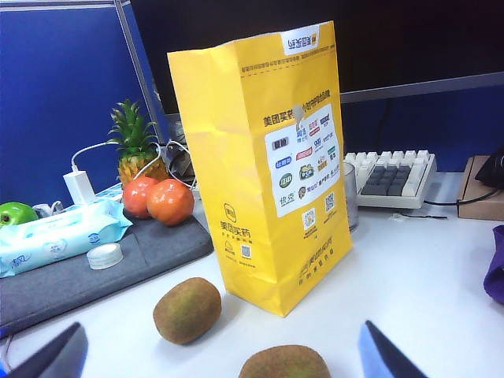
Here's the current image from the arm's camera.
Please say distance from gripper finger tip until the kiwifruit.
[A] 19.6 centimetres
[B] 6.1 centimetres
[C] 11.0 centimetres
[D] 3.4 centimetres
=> [A] 19.6 centimetres
